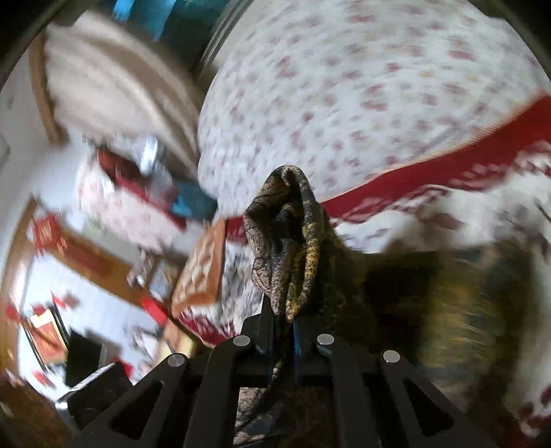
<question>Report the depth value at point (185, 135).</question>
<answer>0.900 meters</answer>
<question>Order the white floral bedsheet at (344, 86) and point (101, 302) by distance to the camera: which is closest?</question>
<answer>the white floral bedsheet at (344, 86)</answer>
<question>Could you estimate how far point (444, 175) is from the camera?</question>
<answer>0.277 meters</answer>
